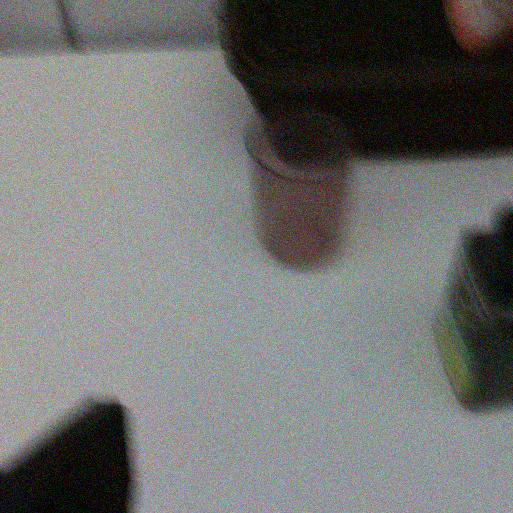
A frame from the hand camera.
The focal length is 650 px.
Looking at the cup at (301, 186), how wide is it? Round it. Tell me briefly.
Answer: About 6 cm across.
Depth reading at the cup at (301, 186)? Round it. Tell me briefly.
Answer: About 40 cm.
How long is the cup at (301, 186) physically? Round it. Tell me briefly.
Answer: close to 11 cm
